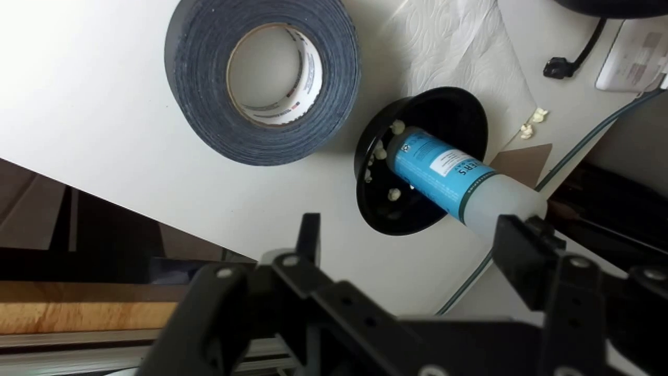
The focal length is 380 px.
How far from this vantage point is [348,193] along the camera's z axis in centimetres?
46.6

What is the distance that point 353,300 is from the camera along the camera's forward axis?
0.093 m

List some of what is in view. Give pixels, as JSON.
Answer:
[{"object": "tape", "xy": [203, 88]}]

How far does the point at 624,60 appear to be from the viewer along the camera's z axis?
613mm

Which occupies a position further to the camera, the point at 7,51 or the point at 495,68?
the point at 495,68

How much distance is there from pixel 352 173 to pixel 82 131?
0.267m

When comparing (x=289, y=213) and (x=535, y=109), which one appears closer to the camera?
(x=289, y=213)

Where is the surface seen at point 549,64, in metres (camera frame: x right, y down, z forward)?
(0.296, -0.174, 0.533)

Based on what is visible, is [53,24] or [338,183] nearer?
[53,24]

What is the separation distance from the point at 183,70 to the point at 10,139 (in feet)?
0.468

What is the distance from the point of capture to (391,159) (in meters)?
0.447

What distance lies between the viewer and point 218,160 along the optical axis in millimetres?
362

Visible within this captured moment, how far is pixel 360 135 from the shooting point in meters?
0.430

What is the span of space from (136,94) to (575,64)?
569 millimetres

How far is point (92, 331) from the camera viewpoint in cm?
37.7

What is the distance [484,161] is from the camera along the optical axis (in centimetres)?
57.0

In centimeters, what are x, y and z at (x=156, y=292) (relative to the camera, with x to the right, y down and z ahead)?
(-19.3, 11.1, 41.2)

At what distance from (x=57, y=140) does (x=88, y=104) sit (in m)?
0.036
